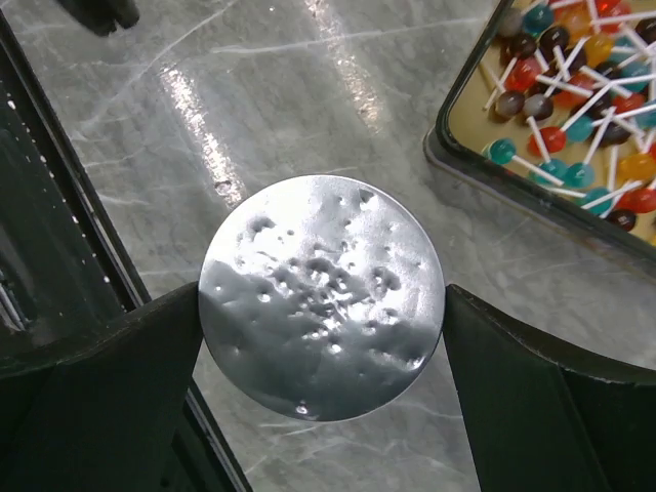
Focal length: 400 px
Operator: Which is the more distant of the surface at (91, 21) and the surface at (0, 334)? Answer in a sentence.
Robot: The surface at (0, 334) is the more distant one.
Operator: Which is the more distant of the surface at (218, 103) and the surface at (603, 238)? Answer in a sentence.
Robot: The surface at (218, 103) is the more distant one.
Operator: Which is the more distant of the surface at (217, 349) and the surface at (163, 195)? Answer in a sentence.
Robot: The surface at (163, 195) is the more distant one.
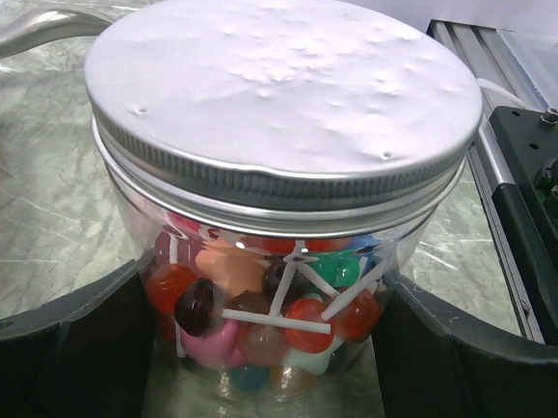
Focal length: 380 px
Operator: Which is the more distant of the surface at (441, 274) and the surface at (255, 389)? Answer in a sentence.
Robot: The surface at (441, 274) is the more distant one.
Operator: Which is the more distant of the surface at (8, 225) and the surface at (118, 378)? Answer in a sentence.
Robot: The surface at (8, 225) is the more distant one.
